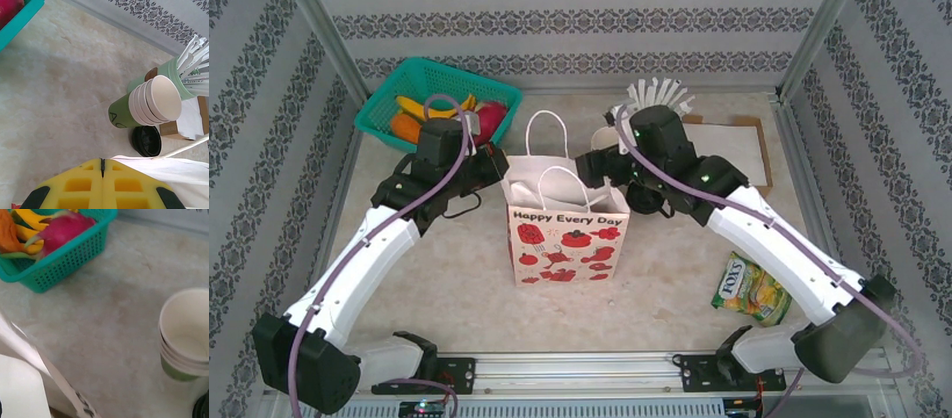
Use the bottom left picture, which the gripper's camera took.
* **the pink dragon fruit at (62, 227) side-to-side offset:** left: 0.077 metres
